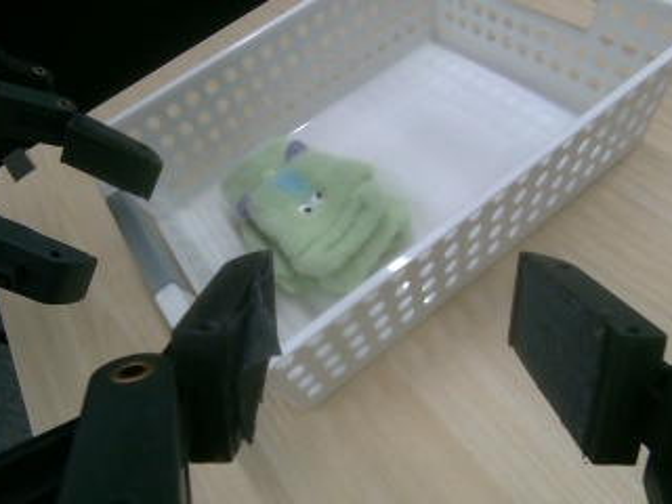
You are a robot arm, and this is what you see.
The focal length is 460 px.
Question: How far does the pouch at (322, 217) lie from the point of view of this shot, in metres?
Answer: 0.255 metres

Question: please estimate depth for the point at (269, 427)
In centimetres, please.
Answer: 24.4 centimetres

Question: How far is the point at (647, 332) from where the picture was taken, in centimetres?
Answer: 6.6 centimetres

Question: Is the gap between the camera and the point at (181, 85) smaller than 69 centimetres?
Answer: yep

